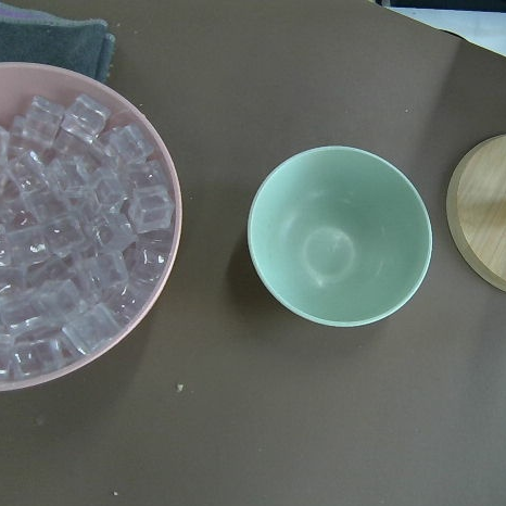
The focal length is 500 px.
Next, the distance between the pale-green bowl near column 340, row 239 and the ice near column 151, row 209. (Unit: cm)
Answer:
15.1cm.
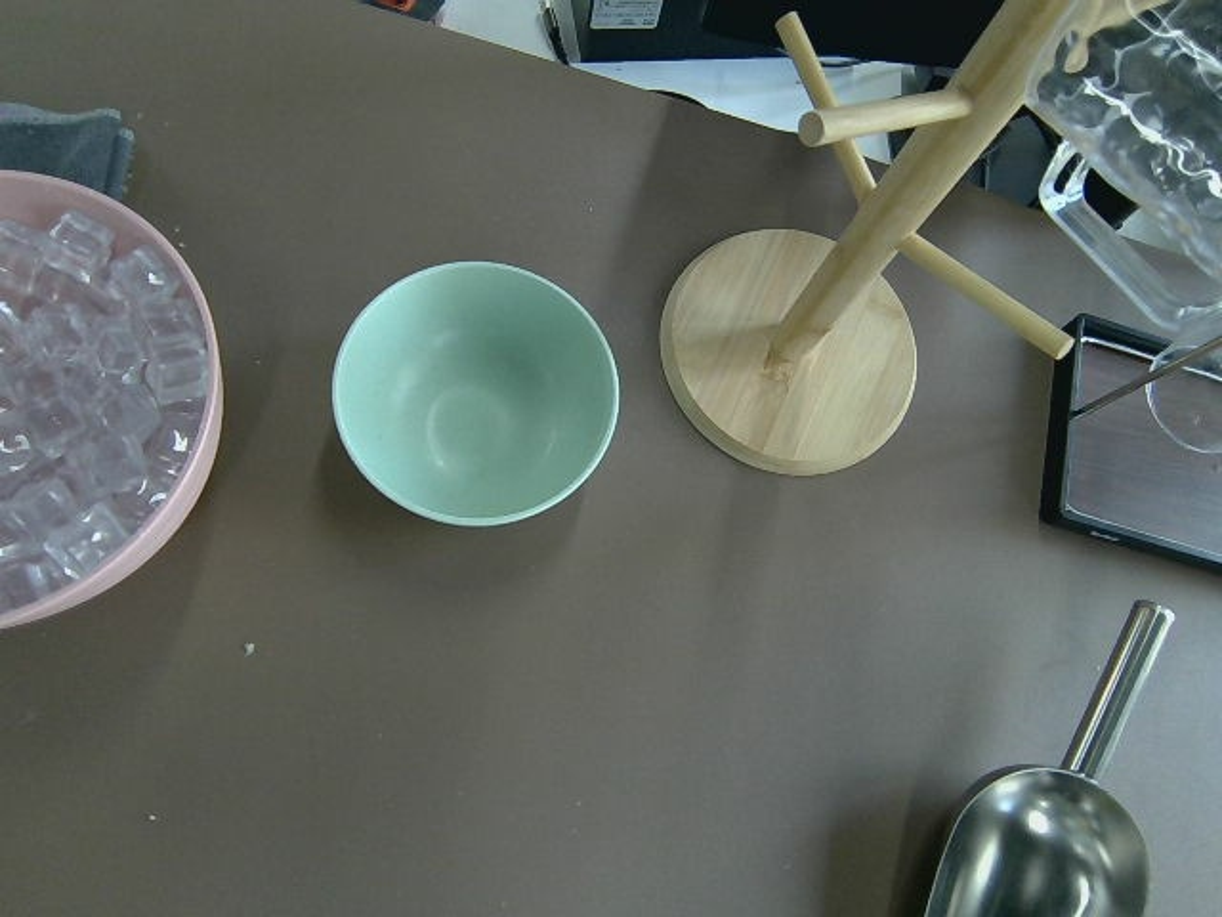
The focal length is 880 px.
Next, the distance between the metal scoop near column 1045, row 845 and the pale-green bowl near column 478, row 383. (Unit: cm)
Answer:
36.1cm.
